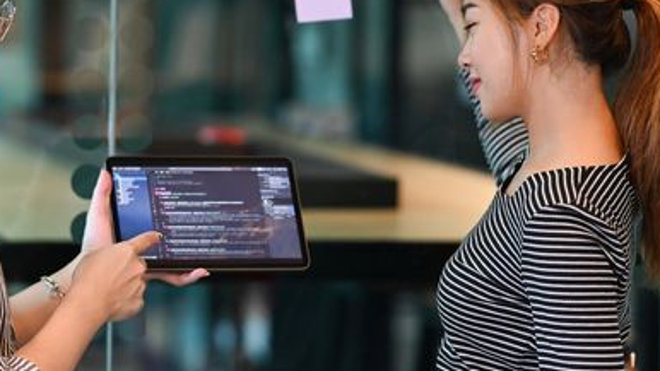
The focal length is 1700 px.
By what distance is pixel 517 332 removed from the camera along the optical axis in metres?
1.98

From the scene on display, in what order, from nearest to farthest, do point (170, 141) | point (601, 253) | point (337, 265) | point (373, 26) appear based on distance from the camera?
1. point (601, 253)
2. point (337, 265)
3. point (170, 141)
4. point (373, 26)

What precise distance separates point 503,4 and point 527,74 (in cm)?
9

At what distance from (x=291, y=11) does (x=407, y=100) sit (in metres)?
2.83

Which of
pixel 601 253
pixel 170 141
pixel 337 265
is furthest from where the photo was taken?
pixel 170 141

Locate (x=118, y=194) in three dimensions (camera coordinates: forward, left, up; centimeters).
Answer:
(210, 26, -1)

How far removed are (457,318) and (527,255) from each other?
0.62 feet

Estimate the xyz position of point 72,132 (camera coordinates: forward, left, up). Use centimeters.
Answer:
(297, 45, 9)

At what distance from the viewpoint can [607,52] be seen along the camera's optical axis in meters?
2.02

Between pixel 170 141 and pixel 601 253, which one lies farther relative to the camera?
pixel 170 141

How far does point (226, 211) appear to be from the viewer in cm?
214

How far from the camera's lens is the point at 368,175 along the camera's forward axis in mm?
3514

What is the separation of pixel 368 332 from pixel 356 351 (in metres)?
0.05

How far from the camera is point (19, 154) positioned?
10.9 ft

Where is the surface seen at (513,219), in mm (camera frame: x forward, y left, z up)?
(1973, -213, -40)

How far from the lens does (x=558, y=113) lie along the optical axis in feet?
6.59

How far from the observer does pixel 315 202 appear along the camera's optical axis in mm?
3309

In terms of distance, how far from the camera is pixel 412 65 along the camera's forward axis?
6.12m

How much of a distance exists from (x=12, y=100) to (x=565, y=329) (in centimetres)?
319

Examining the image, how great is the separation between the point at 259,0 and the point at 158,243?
17.5 ft

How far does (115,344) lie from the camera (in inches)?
124

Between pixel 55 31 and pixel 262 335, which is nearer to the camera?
pixel 262 335

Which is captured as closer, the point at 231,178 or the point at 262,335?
the point at 231,178
